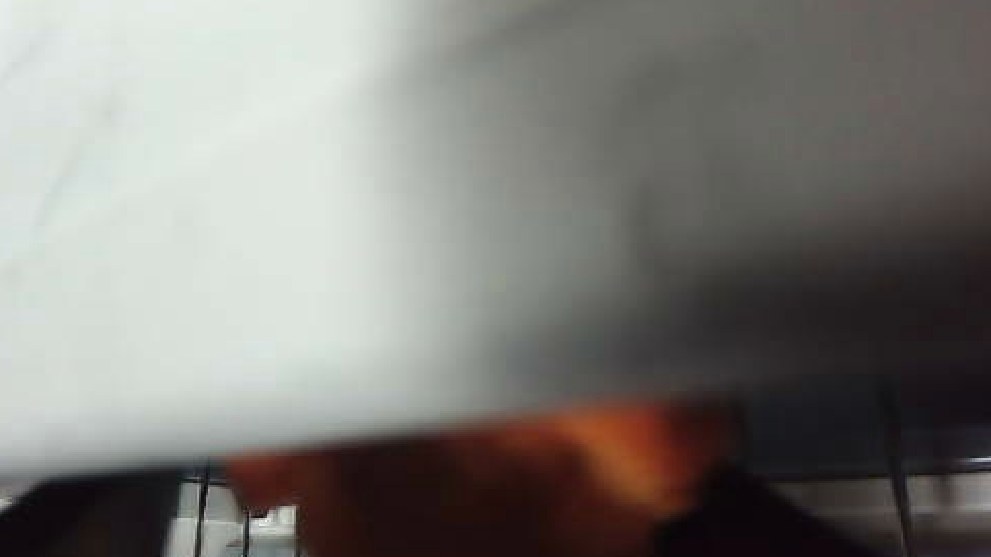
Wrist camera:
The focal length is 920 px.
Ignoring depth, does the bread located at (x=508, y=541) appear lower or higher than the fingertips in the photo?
Lower.
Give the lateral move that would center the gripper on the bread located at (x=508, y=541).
Right 0.011 m.
